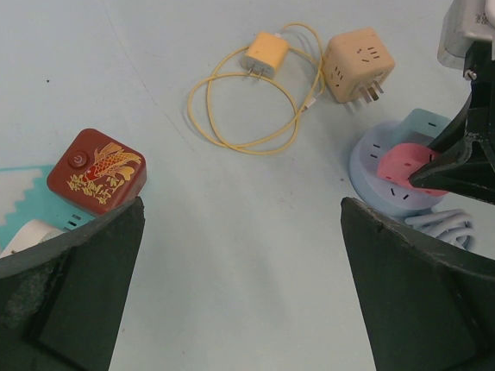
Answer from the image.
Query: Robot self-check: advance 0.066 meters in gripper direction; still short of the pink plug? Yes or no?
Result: yes
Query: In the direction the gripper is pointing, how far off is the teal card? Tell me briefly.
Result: Around 0.103 meters forward.
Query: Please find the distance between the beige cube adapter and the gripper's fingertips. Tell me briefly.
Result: 0.270 meters in a straight line.
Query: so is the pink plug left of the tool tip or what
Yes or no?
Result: no
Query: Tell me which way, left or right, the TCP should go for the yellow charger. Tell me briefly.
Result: From what I can see, right.
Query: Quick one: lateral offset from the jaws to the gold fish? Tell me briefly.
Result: 0.109 meters left, approximately.
